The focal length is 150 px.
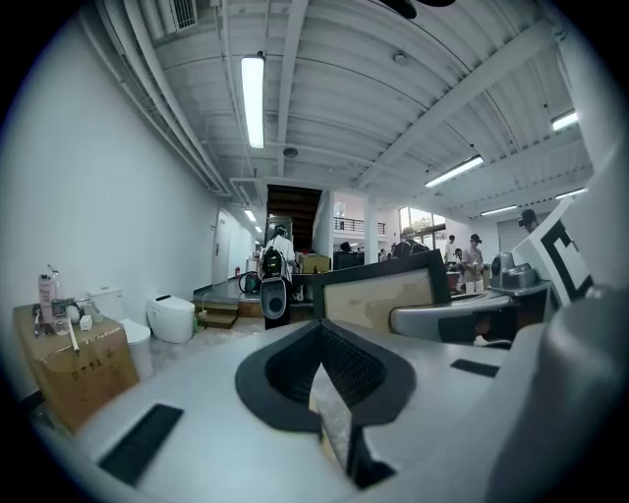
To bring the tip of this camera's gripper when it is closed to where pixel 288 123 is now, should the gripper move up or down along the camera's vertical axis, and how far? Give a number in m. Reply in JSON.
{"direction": "up", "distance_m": 1.731}

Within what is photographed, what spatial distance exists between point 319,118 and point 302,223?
2.791 meters

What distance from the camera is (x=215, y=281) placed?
3.402 m

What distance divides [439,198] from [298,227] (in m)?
4.165

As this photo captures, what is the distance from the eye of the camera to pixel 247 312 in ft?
7.788

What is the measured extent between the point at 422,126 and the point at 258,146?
6.981 ft

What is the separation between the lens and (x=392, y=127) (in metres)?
1.570

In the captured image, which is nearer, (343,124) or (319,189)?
(343,124)

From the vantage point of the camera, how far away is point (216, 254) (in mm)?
3472

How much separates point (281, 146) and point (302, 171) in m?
0.895

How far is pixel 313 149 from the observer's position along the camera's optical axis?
190.3 cm

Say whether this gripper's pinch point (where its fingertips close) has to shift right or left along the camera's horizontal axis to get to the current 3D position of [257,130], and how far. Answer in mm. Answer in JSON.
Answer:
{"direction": "left", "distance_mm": 697}

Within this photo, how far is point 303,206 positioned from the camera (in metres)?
3.688

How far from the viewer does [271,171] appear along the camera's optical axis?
2.746 meters

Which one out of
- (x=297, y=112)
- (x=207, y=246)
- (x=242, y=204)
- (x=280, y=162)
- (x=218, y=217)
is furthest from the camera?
(x=242, y=204)

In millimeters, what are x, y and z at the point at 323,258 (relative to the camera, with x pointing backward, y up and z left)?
(-2839, -209, -106)

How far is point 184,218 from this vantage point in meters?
1.983

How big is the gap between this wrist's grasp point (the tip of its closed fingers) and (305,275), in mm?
2158

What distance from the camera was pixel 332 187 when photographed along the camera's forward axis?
9.769 ft

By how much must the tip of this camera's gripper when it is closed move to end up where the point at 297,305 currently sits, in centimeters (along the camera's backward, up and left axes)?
(-213.3, -85.1, 34.1)

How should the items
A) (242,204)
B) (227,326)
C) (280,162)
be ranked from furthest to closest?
(242,204) > (280,162) > (227,326)

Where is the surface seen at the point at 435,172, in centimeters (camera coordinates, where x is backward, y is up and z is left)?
(-235.8, 154.4, -239.1)

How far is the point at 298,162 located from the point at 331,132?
3.024 ft

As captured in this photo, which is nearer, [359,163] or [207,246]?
[359,163]

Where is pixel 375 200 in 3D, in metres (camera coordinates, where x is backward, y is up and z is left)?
(-3.222, 1.093, -1.331)

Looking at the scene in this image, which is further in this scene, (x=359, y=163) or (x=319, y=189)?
(x=319, y=189)

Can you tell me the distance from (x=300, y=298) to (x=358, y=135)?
2767 millimetres
